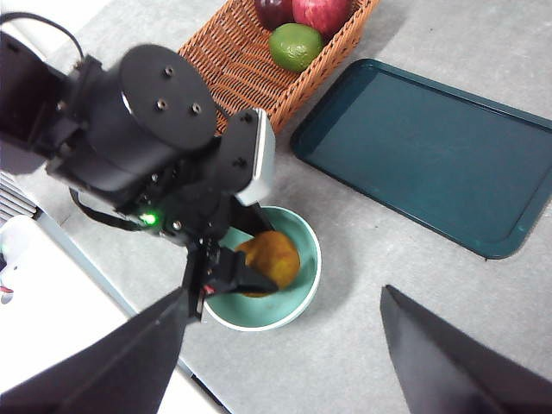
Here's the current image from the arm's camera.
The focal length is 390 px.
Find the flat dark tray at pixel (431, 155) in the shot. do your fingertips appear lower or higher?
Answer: lower
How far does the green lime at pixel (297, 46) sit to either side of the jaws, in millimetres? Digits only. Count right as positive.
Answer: 17
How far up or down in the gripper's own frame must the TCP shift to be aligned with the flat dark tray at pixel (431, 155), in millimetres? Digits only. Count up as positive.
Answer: -29
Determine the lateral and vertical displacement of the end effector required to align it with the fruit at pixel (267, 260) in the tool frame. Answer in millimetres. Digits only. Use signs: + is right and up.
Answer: [-14, -97]
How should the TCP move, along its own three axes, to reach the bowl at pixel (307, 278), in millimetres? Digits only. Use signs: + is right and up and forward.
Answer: [23, -123, 210]
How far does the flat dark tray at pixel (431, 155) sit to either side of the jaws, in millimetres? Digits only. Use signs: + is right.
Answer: 159
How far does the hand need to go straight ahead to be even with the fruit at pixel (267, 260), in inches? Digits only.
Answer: 7.9
